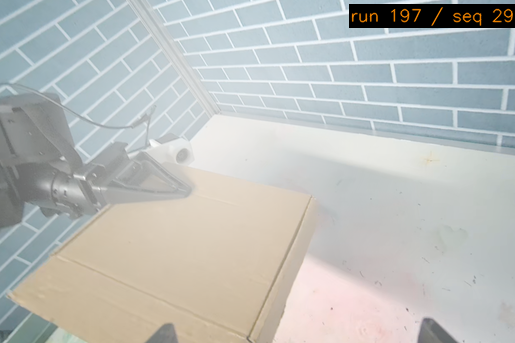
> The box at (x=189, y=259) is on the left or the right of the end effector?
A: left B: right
A
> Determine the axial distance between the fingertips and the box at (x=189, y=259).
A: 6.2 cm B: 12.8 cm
B
